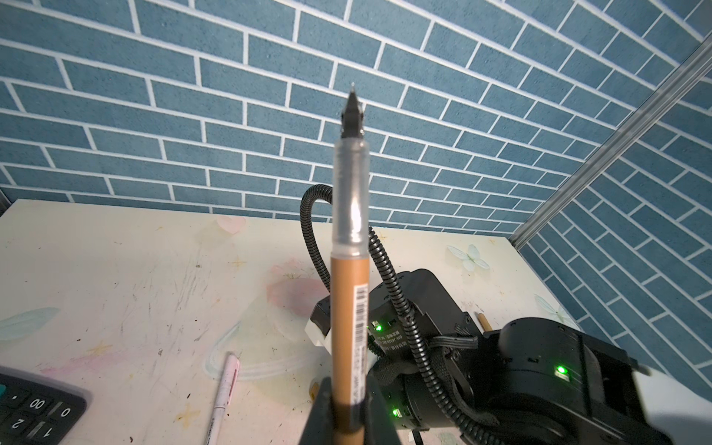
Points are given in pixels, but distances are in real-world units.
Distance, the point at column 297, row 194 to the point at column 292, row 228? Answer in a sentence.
The straight-line distance between the point at column 297, row 194 and the point at column 292, row 228 is 7.0 cm.

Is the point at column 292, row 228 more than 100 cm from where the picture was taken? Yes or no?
no

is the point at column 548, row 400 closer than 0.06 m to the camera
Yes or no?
no

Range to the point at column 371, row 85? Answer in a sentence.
The camera sees the point at column 371, row 85 at a depth of 40.3 cm.

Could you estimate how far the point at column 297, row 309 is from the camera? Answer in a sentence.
Along the camera's viewing axis, the point at column 297, row 309 is 41.6 cm out.

